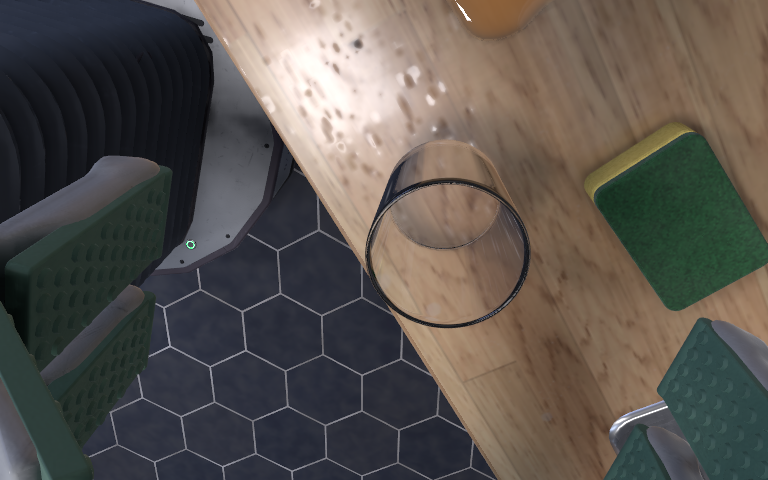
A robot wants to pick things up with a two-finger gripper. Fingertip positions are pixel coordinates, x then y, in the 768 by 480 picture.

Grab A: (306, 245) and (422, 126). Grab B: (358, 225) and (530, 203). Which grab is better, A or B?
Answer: B

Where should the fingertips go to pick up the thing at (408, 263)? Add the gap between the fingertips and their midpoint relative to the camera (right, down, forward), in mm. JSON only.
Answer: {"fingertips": [[371, 198], [517, 189]], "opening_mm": 90, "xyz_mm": [37, -28, 372]}

